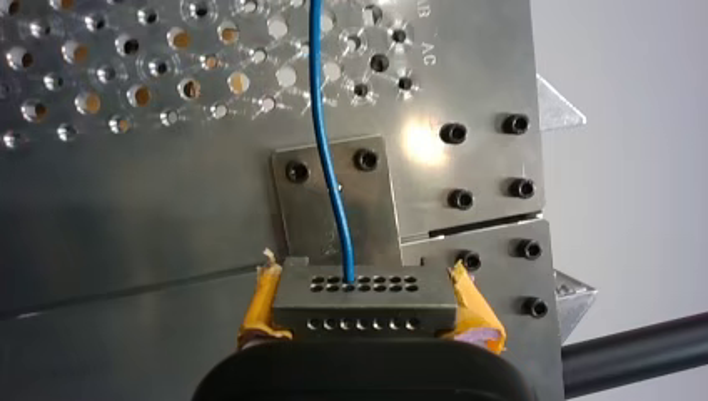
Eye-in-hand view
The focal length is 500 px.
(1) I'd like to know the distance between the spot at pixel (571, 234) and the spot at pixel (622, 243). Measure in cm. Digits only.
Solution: 3.3
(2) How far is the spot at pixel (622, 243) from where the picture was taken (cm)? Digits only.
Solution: 29.0
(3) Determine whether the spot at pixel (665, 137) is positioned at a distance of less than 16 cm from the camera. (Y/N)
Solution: N.
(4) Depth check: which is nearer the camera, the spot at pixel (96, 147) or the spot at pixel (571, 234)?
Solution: spot at pixel (96, 147)
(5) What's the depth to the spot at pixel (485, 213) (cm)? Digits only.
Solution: 23.7
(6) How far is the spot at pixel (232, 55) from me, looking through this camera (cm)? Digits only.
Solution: 20.7
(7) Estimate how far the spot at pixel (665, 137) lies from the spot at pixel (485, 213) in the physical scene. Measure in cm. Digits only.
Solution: 12.4
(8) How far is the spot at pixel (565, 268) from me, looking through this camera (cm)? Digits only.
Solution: 28.8
